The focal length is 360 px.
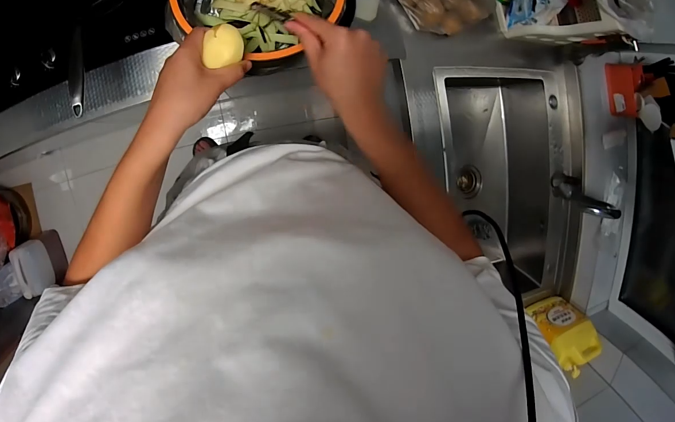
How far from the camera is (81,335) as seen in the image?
0.611 feet

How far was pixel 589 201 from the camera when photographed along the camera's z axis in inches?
35.12

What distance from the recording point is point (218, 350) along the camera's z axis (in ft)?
0.656

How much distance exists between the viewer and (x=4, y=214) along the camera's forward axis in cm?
99.6

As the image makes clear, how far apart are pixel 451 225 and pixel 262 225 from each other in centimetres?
23.4

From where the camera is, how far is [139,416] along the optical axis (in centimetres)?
15.5

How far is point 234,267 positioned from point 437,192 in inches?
10.54

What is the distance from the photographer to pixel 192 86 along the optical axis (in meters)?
0.329

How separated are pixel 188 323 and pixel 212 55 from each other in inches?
11.54

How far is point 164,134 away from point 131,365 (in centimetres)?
23.4

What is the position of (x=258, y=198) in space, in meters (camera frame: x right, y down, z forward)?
(-0.079, -0.013, 0.349)

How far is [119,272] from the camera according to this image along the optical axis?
0.750 feet

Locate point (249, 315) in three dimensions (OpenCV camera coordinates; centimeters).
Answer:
(-5.8, 7.0, 22.3)

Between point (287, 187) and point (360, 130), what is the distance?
0.348ft

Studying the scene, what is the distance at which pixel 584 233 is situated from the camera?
89.3cm

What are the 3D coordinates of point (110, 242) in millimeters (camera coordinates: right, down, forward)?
(-243, 30, 325)

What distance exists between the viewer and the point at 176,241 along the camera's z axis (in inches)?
10.55

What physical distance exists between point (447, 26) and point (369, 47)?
18.22 inches
